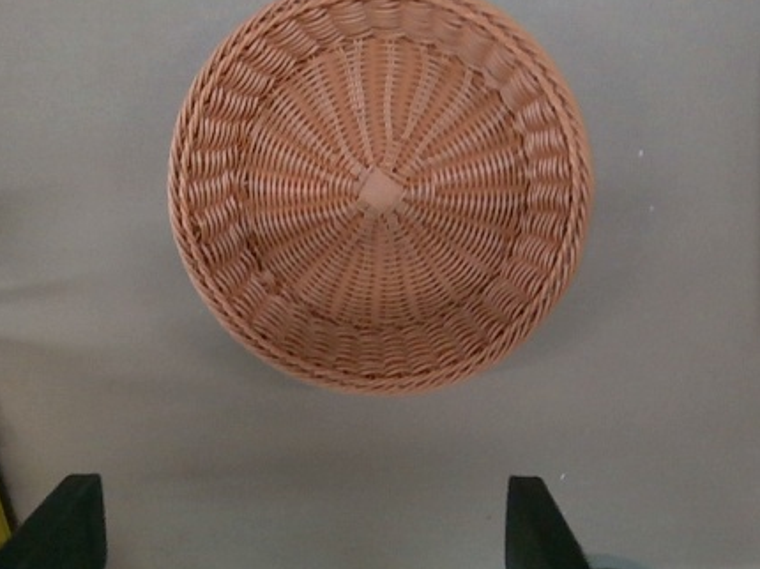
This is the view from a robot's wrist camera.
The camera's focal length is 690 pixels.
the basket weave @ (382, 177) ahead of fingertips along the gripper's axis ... 14 inches
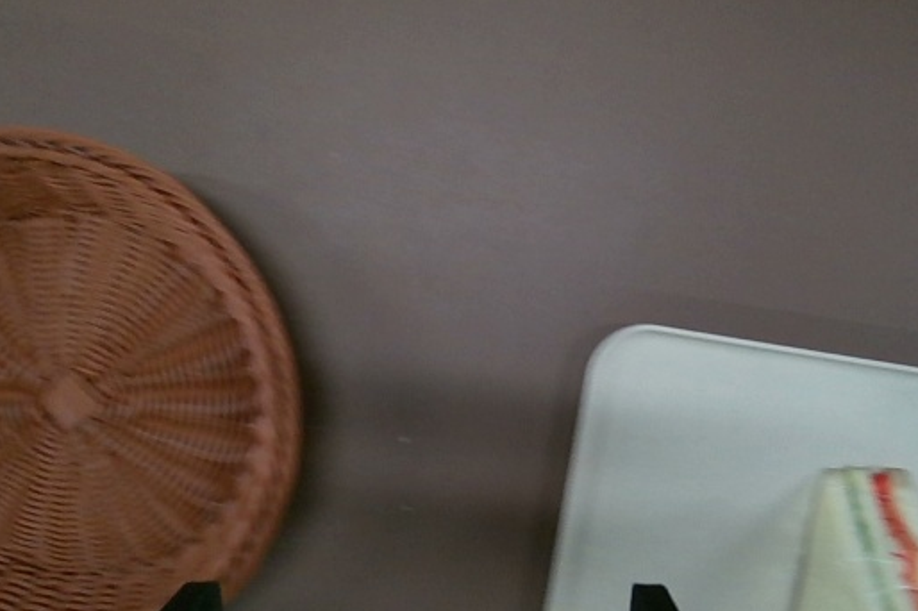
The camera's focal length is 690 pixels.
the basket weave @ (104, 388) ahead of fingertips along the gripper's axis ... 10 inches
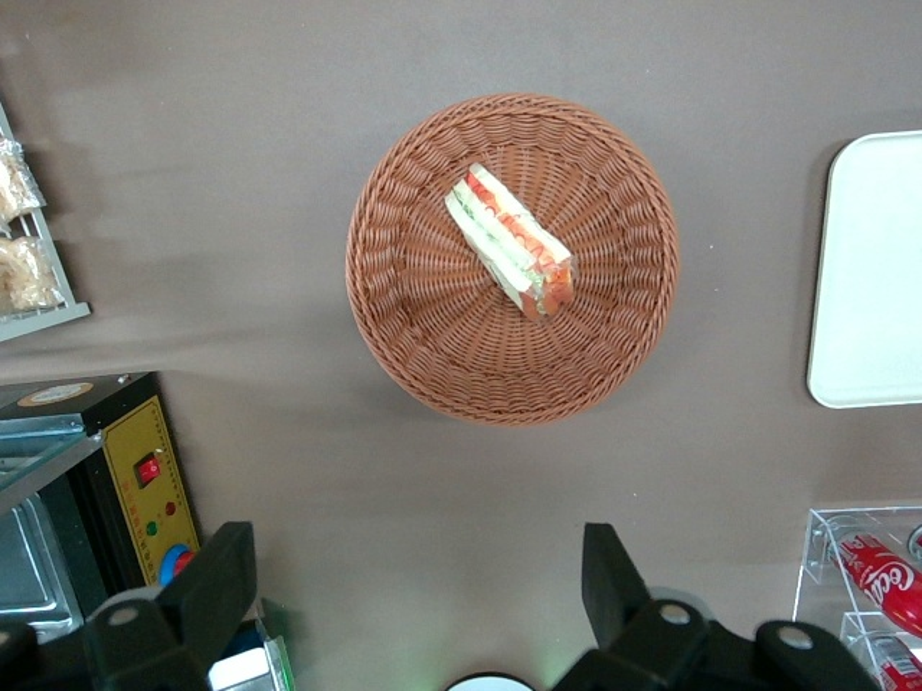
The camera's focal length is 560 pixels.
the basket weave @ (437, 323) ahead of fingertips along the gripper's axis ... 16 inches
